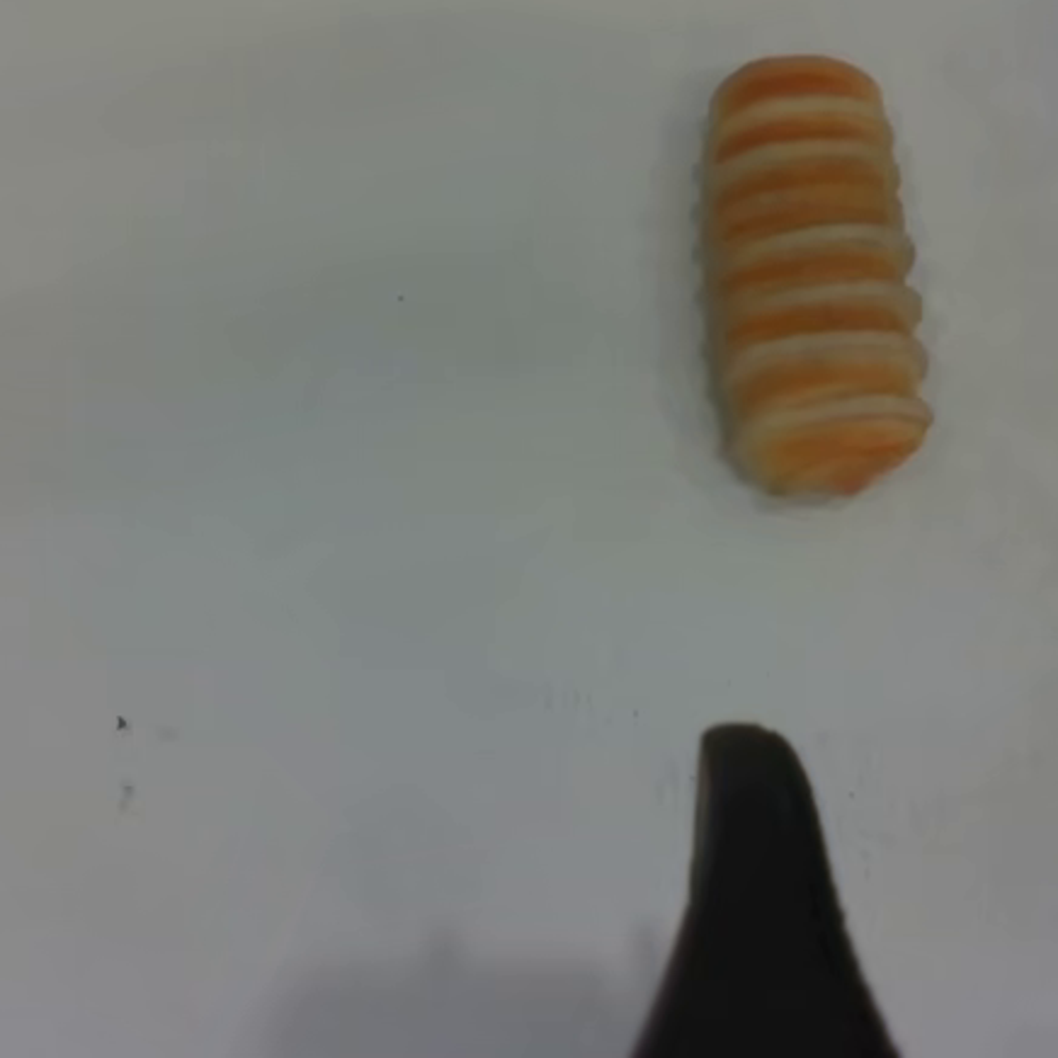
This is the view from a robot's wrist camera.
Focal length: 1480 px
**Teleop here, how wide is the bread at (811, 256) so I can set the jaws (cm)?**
6.3

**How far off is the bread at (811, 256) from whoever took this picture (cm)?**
45.8

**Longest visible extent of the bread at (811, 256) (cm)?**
14.6

